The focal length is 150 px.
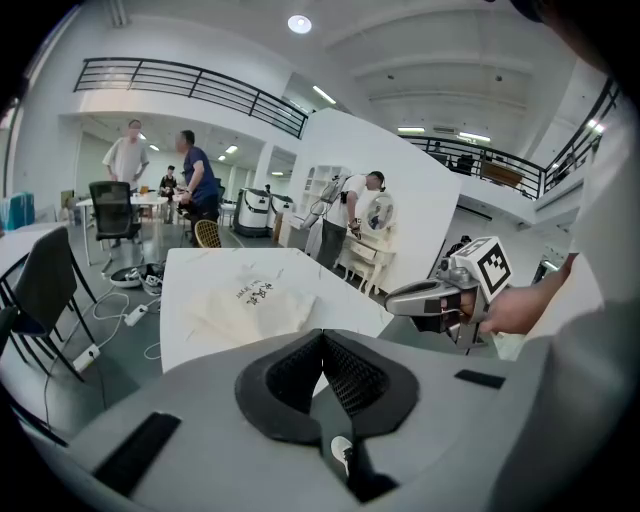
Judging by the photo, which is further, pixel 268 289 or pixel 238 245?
pixel 238 245

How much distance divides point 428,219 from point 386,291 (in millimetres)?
1332

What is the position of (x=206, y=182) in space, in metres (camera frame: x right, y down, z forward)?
(-1.226, -0.775, 1.286)

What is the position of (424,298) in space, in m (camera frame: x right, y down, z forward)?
(0.138, 0.058, 0.176)

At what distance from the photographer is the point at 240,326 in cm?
29.5

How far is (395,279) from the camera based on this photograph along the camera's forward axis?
230.7cm

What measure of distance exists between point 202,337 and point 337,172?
122.25 inches

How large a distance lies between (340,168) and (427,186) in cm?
158.7

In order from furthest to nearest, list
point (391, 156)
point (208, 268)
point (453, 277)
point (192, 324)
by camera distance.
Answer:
point (391, 156)
point (208, 268)
point (192, 324)
point (453, 277)

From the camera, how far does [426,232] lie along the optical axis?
1.96m

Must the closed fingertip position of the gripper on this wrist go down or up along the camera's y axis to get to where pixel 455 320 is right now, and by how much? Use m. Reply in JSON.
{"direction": "down", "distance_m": 0.046}

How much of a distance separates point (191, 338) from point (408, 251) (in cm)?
252.6

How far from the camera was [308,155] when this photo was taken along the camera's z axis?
3.52m

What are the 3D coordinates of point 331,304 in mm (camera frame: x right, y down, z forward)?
(36, 184, 542)

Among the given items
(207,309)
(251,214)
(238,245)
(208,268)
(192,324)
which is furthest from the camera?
(251,214)

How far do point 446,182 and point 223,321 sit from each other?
274.6 centimetres

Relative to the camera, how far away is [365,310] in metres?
0.56

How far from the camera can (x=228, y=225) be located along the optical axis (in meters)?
3.68

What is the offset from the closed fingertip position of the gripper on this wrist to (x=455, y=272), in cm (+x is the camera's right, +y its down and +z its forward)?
(19.2, -2.7, 7.1)

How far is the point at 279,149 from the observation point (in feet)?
12.28

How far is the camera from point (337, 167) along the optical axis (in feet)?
8.86

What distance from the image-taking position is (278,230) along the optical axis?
3472 mm

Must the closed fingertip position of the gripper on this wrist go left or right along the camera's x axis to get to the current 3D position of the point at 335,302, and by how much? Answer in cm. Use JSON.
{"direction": "right", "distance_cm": 4.5}

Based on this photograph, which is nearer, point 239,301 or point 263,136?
point 239,301

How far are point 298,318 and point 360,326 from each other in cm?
22.8

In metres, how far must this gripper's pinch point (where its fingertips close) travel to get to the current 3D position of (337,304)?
0.47
